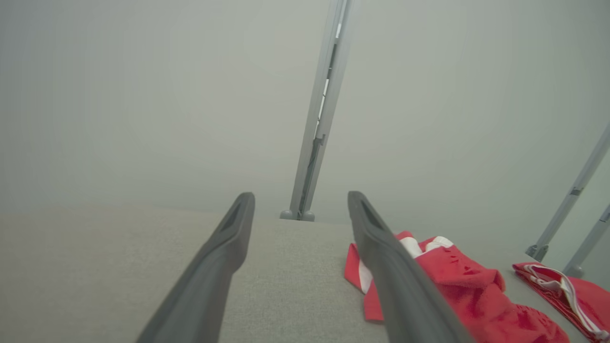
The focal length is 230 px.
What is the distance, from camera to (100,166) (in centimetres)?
61.9

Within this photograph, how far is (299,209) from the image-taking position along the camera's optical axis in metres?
0.769

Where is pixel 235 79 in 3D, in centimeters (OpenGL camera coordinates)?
(-17.7, 22.1, -60.2)

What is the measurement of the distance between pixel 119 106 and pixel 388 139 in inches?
29.06

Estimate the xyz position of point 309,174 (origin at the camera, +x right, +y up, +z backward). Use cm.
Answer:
(1.5, -2.8, -73.3)

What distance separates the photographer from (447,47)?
0.657 m

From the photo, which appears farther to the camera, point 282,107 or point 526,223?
point 526,223

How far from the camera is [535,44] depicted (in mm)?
674

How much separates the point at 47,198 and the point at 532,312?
104.5 centimetres

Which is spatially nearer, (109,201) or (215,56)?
(215,56)

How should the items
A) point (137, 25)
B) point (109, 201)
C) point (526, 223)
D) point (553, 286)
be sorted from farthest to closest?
point (526, 223) > point (109, 201) > point (137, 25) > point (553, 286)

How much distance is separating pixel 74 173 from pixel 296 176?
60.7 centimetres

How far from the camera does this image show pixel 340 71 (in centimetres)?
64.6

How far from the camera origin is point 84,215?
14.19 inches

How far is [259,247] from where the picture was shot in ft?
1.179

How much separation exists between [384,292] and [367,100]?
2.199 feet

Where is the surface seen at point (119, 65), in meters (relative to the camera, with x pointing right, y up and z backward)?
(-0.443, 0.240, -0.549)

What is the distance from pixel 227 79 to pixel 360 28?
1.224ft

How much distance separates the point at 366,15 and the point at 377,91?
0.652 ft

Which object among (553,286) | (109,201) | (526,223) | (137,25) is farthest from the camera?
(526,223)

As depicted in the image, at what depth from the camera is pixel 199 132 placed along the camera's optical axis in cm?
63.1

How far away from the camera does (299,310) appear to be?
0.866 ft
